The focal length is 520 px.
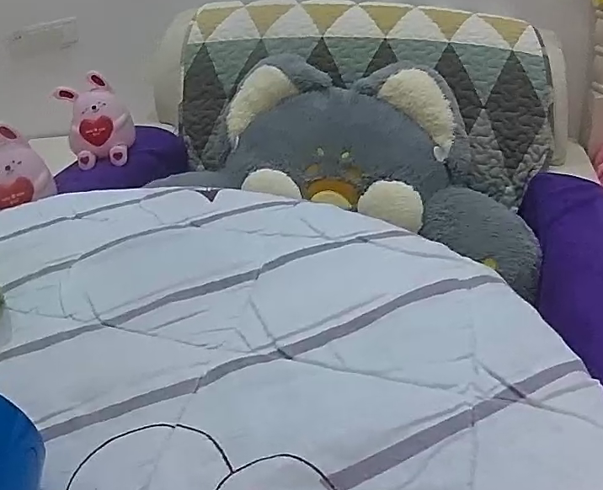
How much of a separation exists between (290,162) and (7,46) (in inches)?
38.68

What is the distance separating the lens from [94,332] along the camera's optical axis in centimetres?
22.5

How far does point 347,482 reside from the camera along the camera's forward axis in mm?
158

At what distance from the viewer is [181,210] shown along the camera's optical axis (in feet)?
1.073

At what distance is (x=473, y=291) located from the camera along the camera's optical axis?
0.249 metres

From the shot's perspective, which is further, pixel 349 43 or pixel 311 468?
pixel 349 43

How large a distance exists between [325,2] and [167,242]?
80.6 centimetres

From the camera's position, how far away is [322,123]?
75.9 cm

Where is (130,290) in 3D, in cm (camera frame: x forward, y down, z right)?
(25.2, 2.2, -8.6)

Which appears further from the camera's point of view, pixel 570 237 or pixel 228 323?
pixel 570 237

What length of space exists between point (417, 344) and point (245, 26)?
845 mm

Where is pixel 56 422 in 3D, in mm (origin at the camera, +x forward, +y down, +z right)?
(178, 68, -95)

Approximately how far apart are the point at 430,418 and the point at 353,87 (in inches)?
26.80

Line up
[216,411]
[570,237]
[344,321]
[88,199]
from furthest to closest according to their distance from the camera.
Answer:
[570,237], [88,199], [344,321], [216,411]

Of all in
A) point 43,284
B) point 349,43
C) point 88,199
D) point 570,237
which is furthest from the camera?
point 349,43

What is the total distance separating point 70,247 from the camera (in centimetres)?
29.3

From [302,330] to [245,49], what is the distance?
30.96 inches

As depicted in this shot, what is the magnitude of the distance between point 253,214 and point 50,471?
0.198 meters

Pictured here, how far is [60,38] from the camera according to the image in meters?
1.164

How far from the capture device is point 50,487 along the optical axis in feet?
0.497

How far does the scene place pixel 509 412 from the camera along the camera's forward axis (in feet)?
0.598

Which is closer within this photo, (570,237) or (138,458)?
(138,458)

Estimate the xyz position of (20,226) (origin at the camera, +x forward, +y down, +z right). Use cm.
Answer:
(32.7, -2.0, -19.3)
